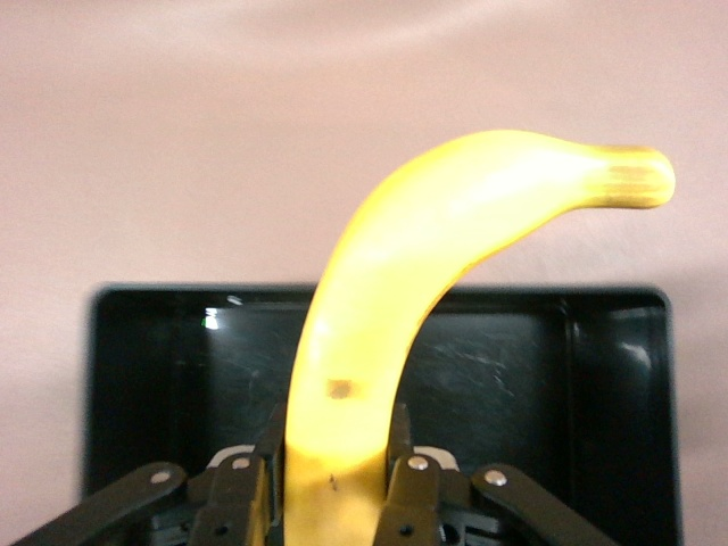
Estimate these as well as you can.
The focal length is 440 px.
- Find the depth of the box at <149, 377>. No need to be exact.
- 293 mm
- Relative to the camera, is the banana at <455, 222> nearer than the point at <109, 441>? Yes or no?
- yes
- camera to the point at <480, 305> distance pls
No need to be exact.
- 332 mm
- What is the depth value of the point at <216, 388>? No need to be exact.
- 327 mm
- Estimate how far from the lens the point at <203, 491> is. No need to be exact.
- 112 mm
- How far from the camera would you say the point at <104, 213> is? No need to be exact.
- 336 mm
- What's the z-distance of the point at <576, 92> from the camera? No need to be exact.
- 355 mm
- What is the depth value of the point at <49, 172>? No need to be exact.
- 338 mm
